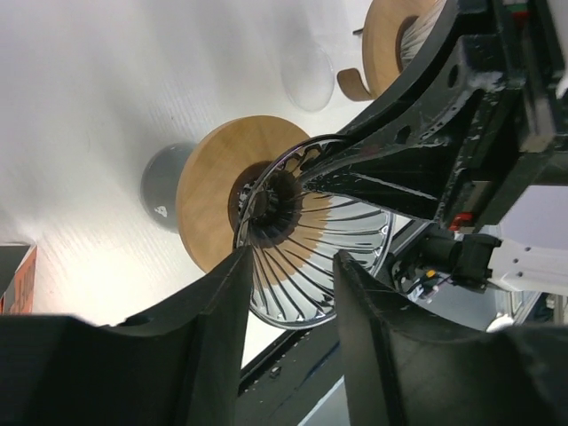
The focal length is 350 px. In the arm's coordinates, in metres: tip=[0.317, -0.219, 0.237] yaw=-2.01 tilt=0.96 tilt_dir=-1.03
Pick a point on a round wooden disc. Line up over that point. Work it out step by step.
Round wooden disc: pixel (245, 142)
Spot straight below the gripper: (210, 232)
Gap right in the image ≈ 0.024 m
Gap up in the image ≈ 0.055 m
Image right, in the arm's axes = (cos(yaw), sin(yaw)) = (cos(-2.01), sin(-2.01)) = (-0.425, -0.905)
Image up, in the arm's axes = (-sin(yaw), cos(yaw)) = (0.905, -0.425)
Move = gap right × image right + gap up × image up = 0.024 × (-0.425, -0.905) + 0.055 × (0.905, -0.425) = (0.040, -0.045) m
Target = tip + move = (0.317, -0.219) + (0.040, -0.045) = (0.357, -0.264) m
Length of the move = √(0.040² + (-0.045)²) = 0.060 m
Lined up already (within 0.02 m)? 0.060 ≥ 0.02, so no
